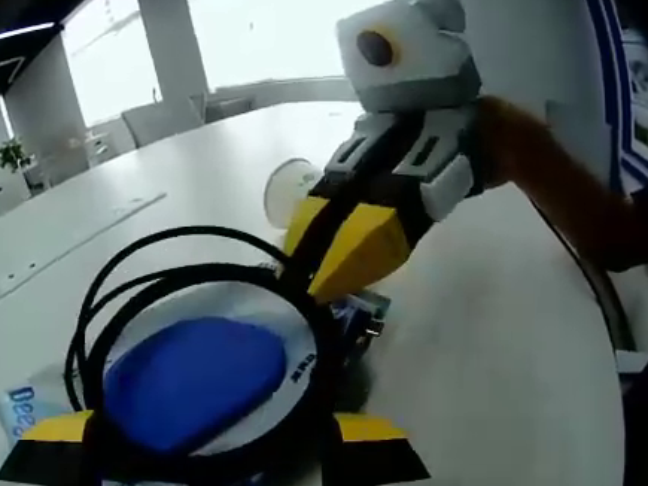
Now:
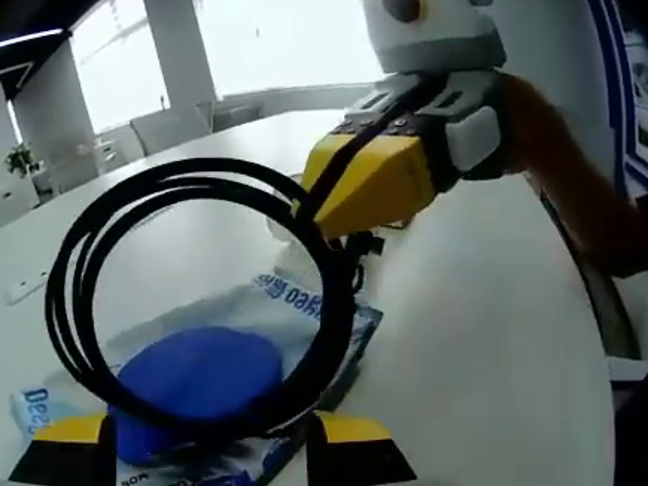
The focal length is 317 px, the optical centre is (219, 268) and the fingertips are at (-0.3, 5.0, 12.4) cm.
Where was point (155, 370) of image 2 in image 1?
[149, 367]
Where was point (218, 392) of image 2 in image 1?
[216, 389]
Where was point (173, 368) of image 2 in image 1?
[168, 365]
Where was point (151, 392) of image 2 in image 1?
[143, 392]
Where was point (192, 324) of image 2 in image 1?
[188, 315]
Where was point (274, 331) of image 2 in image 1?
[275, 320]
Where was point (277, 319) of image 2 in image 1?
[279, 309]
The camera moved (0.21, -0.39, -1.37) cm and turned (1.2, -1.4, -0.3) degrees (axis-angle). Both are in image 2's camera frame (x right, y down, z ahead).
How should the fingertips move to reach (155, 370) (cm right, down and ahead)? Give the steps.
Same point in image 1: (149, 367)
Lens distortion: small
Corrected for the turn = (149, 367) rotated by (-1.2, 1.4, 0.3) degrees = (156, 373)
Shift in y = 373 - 370 = 3 px, too small to triangulate
Depth ~ 18.4 cm
Right of the camera ~ -3.9 cm
Down from the camera ~ 6.2 cm
From the fingertips = (right, down, depth) - fingertips = (-3.9, 6.2, 18.4) - (-0.3, 5.0, 12.4) = (-3.6, 1.2, 6.0) cm
If I closed now, would that point be between the fingertips? no
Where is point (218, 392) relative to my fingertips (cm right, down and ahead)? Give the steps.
Same point in image 1: (216, 389)
Lens distortion: small
Corrected for the turn = (216, 389) rotated by (-1.2, 1.4, 0.3) degrees = (223, 397)
Shift in x = 223 - 218 = 5 px, too small to triangulate
Depth ~ 16.3 cm
Right of the camera ~ 0.0 cm
Down from the camera ~ 6.7 cm
From the fingertips = (right, down, depth) - fingertips = (0.0, 6.7, 16.3) - (-0.3, 5.0, 12.4) = (0.3, 1.7, 3.9) cm
If I closed now, would that point be between the fingertips? no
